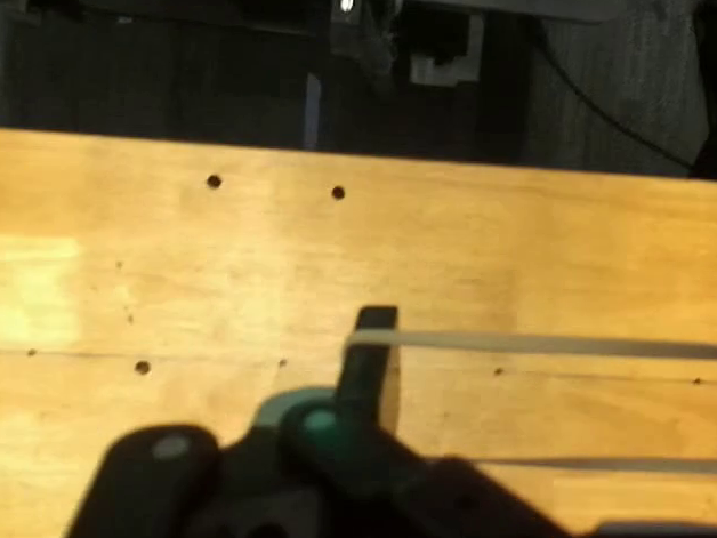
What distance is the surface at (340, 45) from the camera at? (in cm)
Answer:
57 cm
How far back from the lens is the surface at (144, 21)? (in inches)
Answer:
54 in
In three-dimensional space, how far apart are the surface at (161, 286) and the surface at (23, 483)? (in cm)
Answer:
16 cm
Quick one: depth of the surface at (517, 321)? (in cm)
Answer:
57 cm
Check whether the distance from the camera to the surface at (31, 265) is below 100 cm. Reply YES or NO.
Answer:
YES
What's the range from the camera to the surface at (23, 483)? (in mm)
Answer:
594 mm
